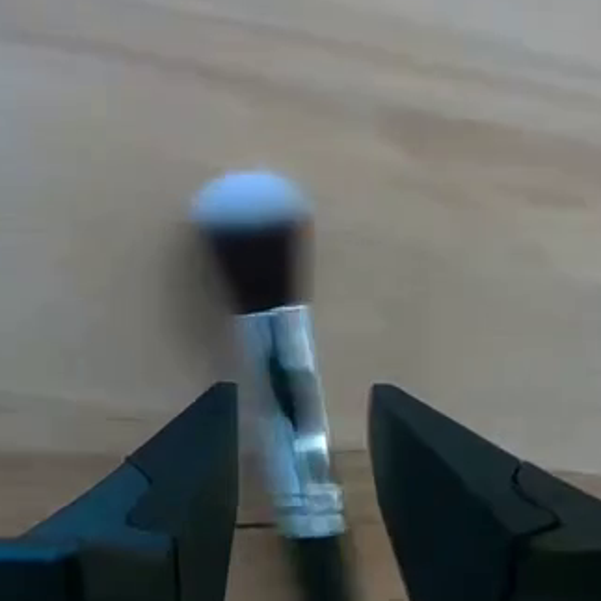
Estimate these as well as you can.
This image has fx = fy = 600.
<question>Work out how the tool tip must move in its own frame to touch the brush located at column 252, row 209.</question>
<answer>The gripper should go 12 mm left, 35 mm up and 16 mm forward.</answer>
